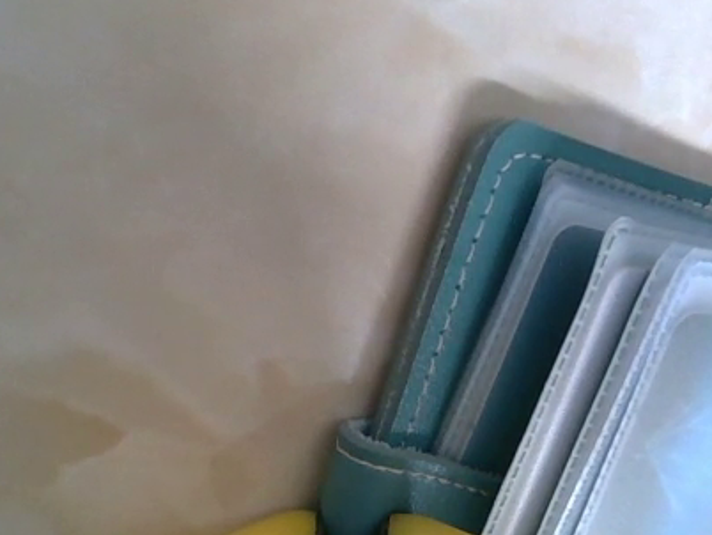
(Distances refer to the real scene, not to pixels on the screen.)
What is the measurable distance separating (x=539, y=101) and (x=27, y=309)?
61 millimetres

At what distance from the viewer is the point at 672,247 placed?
7.7 centimetres

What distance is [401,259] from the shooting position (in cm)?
8.3

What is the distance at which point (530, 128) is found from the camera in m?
0.080

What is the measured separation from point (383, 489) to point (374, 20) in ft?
0.173

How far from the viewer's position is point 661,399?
8.3cm

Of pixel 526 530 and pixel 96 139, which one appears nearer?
pixel 96 139

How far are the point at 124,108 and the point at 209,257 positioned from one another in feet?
0.056

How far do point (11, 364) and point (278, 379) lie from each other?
0.094ft

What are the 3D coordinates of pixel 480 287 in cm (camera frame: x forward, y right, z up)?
(8.1, 1.4, -0.2)

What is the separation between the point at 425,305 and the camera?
0.269 ft

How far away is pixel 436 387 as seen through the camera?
0.083m

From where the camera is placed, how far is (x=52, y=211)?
0.062m

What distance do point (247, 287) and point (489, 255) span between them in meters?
0.028

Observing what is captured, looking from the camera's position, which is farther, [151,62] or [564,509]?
[564,509]

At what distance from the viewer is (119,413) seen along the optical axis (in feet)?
0.238

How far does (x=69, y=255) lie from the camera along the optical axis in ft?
0.212

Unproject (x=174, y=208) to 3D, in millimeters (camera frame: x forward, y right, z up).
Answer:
(68, -18, 6)

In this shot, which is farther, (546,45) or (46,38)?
(546,45)

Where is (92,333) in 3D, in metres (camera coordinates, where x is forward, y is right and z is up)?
(0.068, -0.026, -0.007)
